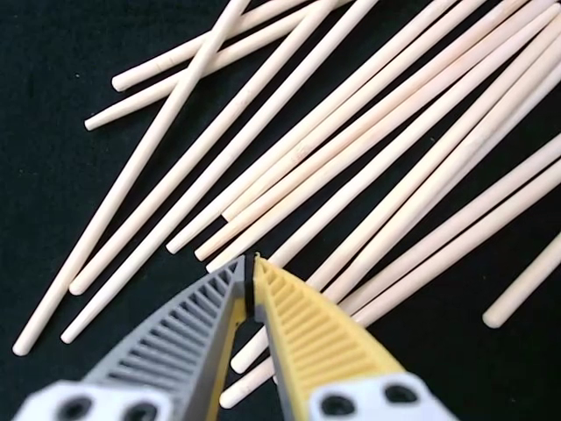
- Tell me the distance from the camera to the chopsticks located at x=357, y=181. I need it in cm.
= 13.6
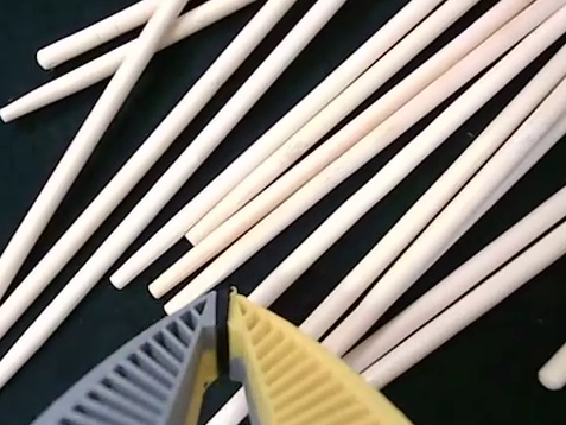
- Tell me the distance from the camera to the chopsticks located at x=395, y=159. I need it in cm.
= 13.7
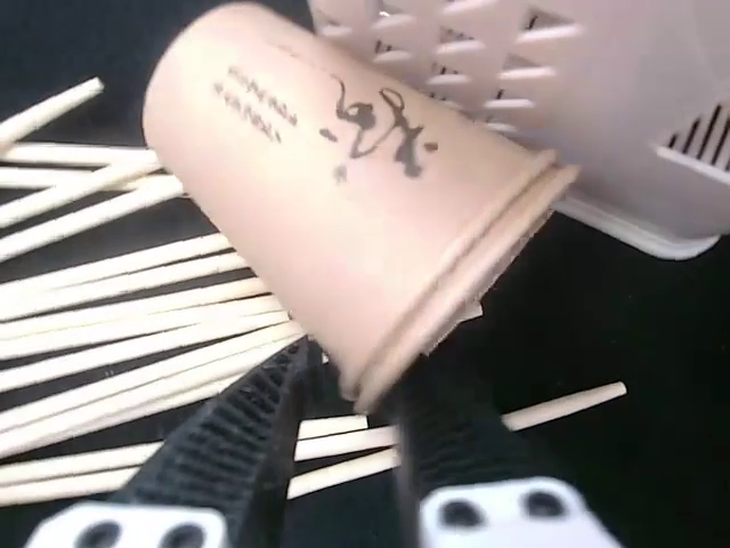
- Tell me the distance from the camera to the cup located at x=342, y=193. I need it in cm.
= 11.3
